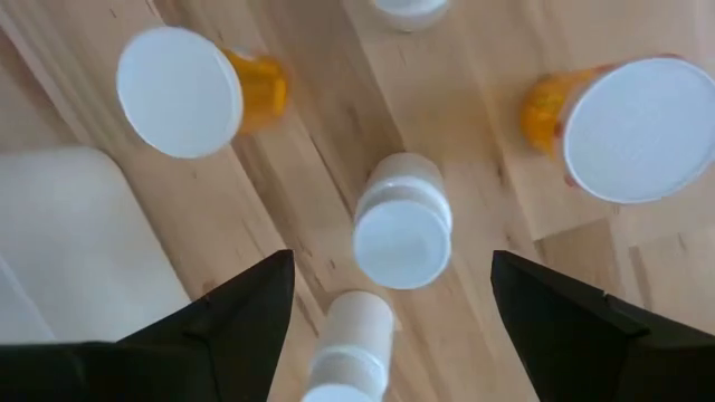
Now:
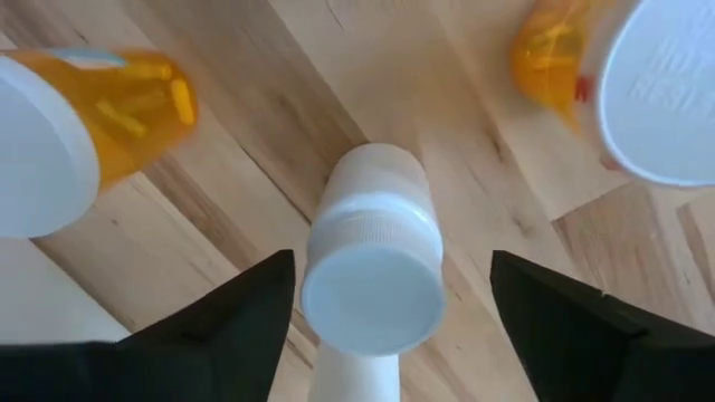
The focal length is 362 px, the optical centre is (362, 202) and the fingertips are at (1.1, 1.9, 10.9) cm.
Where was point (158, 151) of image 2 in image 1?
[251, 126]
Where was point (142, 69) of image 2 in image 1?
[263, 66]
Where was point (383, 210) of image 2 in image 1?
[415, 188]
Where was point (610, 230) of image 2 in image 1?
[579, 256]
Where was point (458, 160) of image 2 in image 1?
[470, 178]
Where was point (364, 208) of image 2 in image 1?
[401, 184]
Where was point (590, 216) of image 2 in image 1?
[564, 242]
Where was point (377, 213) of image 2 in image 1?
[412, 189]
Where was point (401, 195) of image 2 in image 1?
[428, 183]
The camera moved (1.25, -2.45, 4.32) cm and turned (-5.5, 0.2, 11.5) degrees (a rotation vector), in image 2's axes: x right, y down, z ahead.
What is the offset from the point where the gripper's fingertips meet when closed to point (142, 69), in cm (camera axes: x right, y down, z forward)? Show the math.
In image 1: (263, 66)
Lens distortion: small
Corrected for the turn = (263, 66) rotated by (5.5, -0.2, -11.5) degrees = (228, 49)
Disparity in x = 228 - 142 = 86 px
Pixels from centre = 228 - 362 = -134 px
Depth = (focal length * move right - pixels from centre * move ahead) / disparity = (362 * 1.25 - (-134) * 4.32) / 86 = (452.5 - (-578.88)) / 86 = 1031.38 / 86 = 12.0 cm
Right of the camera = (x - centre x) * depth / focal length = (142 - 362) * 12.0 / 362 = -7.3 cm
Down from the camera = (y - centre y) * depth / focal length = (69 - 202) * 12.0 / 362 = -4.4 cm
Offset = (right, down, depth) - fingertips = (-7.3, -4.4, 12.0) - (1.1, 1.9, 10.9) = (-8.4, -6.3, 1.1) cm
Between the fingers? no
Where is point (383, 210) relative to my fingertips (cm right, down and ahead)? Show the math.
In image 1: (415, 188)
Lens distortion: small
Corrected for the turn = (415, 188) rotated by (5.5, -0.2, -11.5) degrees = (407, 143)
Disparity in y = 143 - 210 = -67 px
Pixels from centre = 143 - 202 = -59 px
Depth = (focal length * move down - pixels from centre * move ahead) / disparity = (362 * (-2.45) - (-59) * 4.32) / (-67) = (-886.9 - (-254.88)) / (-67) = -632.02 / (-67) = 9.4 cm
Right of the camera = (x - centre x) * depth / focal length = (383 - 362) * 9.4 / 362 = 0.5 cm
Down from the camera = (y - centre y) * depth / focal length = (210 - 202) * 9.4 / 362 = 0.2 cm
Offset = (right, down, depth) - fingertips = (0.5, 0.2, 9.4) - (1.1, 1.9, 10.9) = (-0.6, -1.7, -1.5) cm
Between the fingers? no
